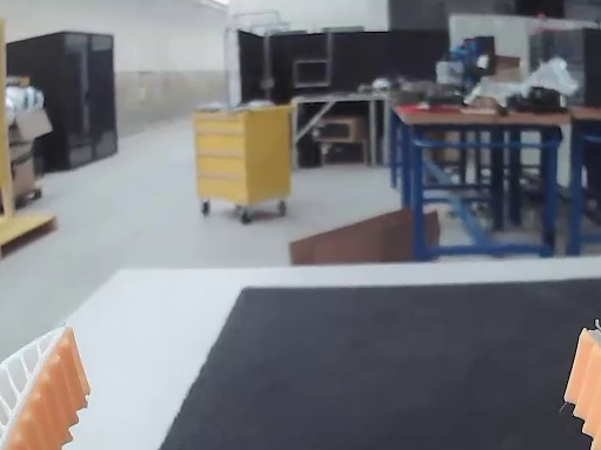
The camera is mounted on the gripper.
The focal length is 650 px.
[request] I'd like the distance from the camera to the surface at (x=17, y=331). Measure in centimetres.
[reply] 292 centimetres
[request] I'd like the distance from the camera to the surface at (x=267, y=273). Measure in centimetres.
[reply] 109 centimetres
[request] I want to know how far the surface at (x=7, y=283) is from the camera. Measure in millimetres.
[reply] 3728 millimetres
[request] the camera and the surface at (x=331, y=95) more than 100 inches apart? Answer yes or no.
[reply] yes
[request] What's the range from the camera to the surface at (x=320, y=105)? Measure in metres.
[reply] 7.46 metres
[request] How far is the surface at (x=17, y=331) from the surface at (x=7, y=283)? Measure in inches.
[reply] 37 inches
